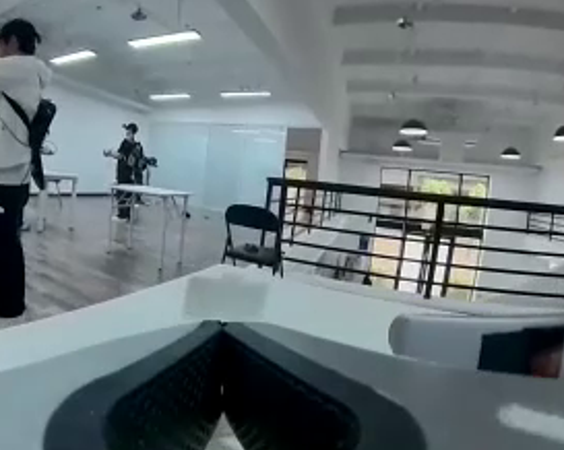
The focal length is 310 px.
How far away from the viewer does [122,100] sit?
4.659 metres

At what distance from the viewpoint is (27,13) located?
307.3 centimetres

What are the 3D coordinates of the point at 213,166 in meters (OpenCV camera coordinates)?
(-1.138, -0.991, 5.111)

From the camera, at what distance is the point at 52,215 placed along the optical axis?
13.108 ft

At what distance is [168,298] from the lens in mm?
516

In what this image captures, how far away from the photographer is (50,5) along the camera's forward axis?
300.1 cm

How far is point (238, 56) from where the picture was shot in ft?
15.953

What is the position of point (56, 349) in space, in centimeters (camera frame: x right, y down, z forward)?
(-24.3, 15.2, 28.8)

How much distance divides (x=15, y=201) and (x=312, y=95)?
11.252ft

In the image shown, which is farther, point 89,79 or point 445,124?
point 445,124

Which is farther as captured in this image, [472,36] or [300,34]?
[472,36]

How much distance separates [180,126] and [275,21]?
10.782 feet

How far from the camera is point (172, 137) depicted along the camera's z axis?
4.969 metres

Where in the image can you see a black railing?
[457,232]

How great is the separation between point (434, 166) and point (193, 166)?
14.503 feet

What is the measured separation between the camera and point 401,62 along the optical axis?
4.911m

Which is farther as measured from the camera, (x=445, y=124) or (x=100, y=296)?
(x=445, y=124)

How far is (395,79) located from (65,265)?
231.38 inches
